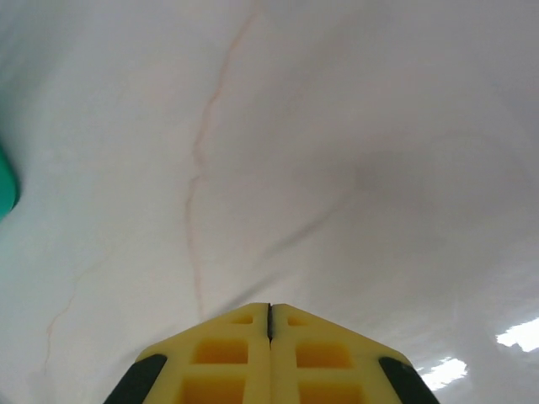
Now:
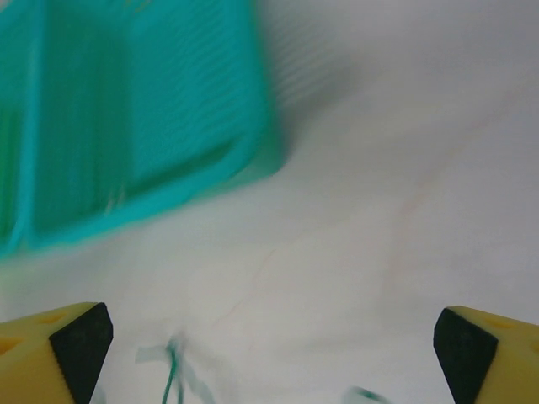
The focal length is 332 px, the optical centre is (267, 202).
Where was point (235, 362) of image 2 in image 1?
out of view
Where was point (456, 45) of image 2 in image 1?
out of view
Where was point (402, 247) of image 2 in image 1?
[199, 264]
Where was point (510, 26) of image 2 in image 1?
out of view
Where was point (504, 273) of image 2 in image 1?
[331, 260]
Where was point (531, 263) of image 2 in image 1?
[359, 234]
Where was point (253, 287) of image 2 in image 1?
[48, 382]
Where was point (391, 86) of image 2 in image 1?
[110, 25]
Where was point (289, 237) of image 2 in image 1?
[65, 297]
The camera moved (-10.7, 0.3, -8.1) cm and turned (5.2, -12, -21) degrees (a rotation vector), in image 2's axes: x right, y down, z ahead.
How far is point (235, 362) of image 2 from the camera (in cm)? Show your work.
In image 1: out of view, so can't triangulate
Depth by eye ≈ 28.6 cm
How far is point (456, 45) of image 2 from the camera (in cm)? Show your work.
In image 1: out of view, so can't triangulate
Depth by eye ≈ 24.2 cm
